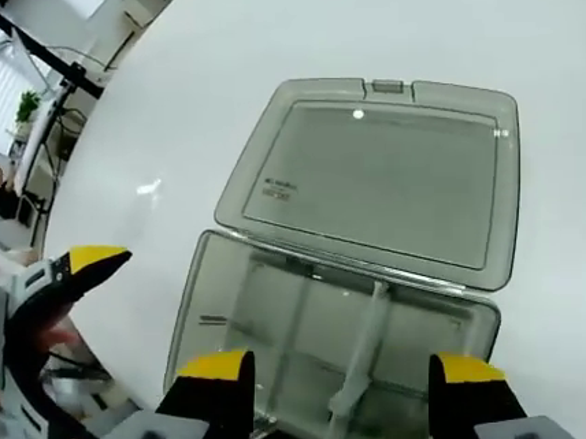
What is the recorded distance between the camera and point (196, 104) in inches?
11.86

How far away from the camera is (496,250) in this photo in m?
0.105

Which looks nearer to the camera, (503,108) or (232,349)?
(503,108)

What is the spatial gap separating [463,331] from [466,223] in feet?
0.196

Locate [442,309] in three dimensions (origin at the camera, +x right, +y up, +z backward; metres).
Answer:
(0.079, -0.049, -0.135)

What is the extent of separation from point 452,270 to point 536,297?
2.52 inches

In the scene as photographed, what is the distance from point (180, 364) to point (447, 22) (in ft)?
1.121

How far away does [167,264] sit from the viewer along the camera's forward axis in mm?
242

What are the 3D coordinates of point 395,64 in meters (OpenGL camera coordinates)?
(0.077, 0.126, -0.199)

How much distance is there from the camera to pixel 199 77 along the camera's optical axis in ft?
1.060

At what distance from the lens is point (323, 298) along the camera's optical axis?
6.64 inches

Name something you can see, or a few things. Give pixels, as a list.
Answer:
- long clear divider [368,337]

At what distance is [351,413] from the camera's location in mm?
137

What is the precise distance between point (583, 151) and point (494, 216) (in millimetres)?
106

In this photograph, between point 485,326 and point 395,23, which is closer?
point 485,326

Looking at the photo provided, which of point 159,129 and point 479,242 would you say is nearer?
point 479,242

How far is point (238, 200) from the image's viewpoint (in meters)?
0.179

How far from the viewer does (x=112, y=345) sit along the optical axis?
0.852ft
